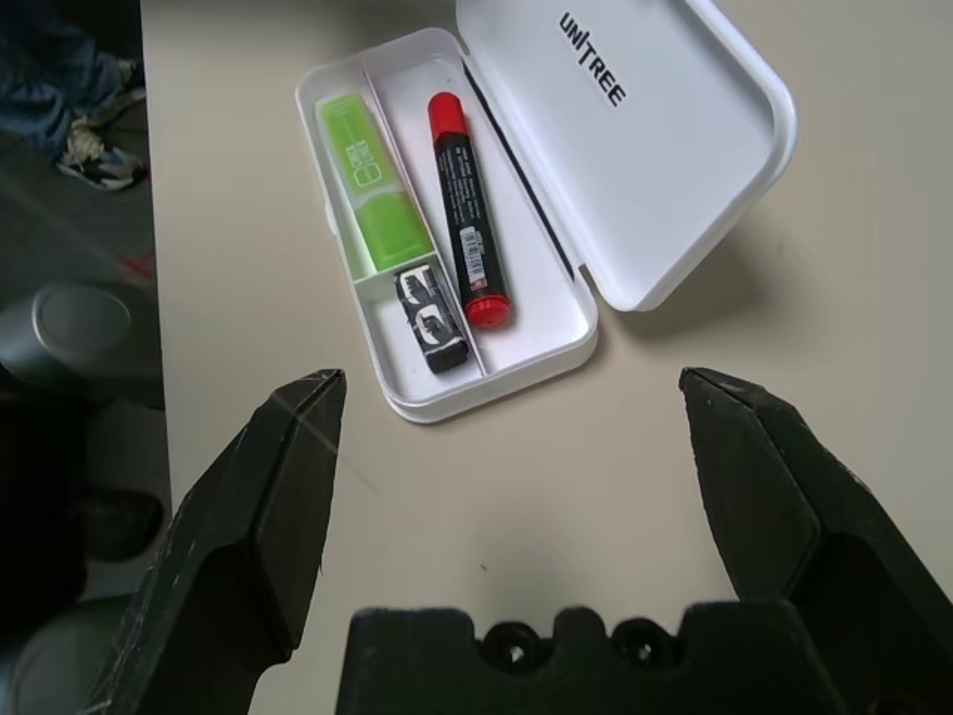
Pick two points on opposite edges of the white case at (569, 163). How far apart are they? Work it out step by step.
Physical size ≈ 16.9 cm
Endpoints: (341, 252), (781, 81)
Size in the image = √((781 - 341)² + (252 - 81)²) = 472 px
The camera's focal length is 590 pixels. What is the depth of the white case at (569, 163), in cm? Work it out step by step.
Distance from the camera = focal length × physical size / size in the image = 590 × 16.9 / 472 = 21.1 cm
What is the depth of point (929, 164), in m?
0.237
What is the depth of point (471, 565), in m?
0.196
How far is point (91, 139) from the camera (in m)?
1.323
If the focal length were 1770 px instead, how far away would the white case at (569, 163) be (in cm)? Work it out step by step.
Distance from the camera = focal length × physical size / size in the image = 1770 × 16.9 / 472 = 63.4 cm
